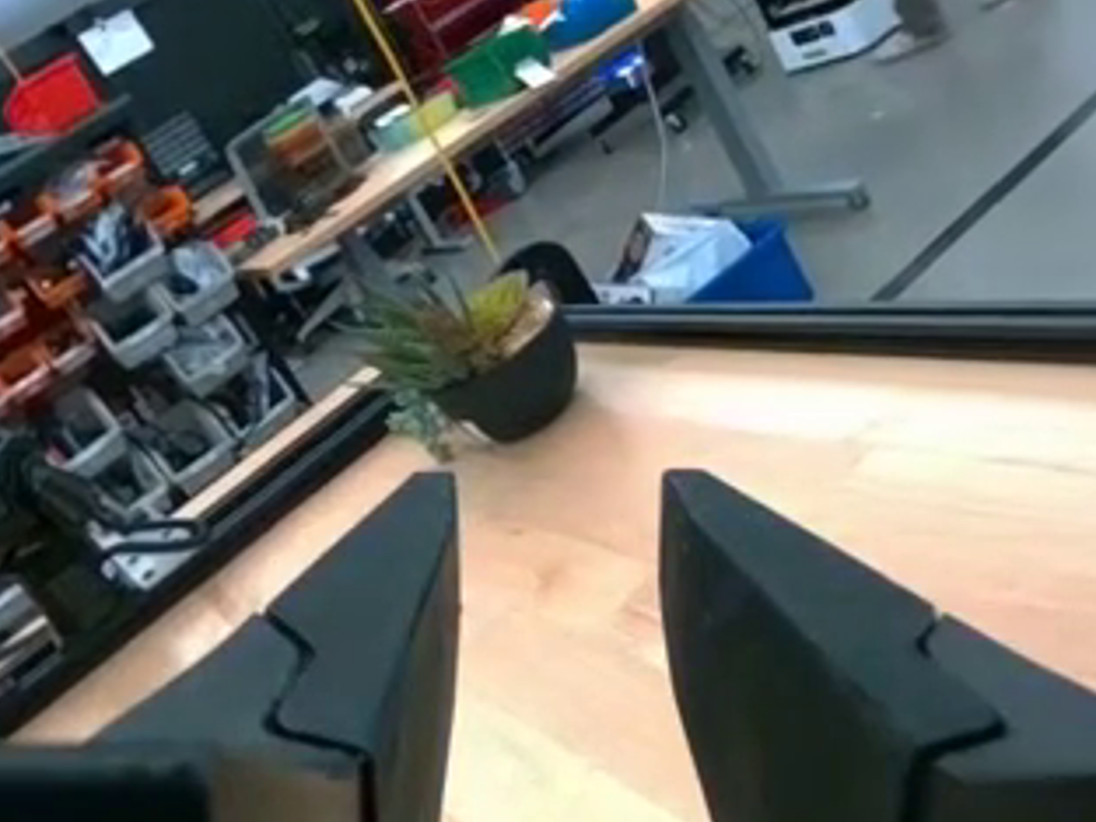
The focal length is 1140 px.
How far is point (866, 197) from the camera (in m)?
3.012
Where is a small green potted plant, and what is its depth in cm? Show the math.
Position in the image: (474, 355)
Edges: (387, 383), (569, 334)
Size in the image = √((569 − 387)² + (383 − 334)²) = 188 px
Physical size ≈ 11.6 cm
Depth = focal length × physical size / size in the image = 1140 × 11.6 / 188 = 70.3 cm
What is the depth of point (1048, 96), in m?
2.947
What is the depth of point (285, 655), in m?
0.068
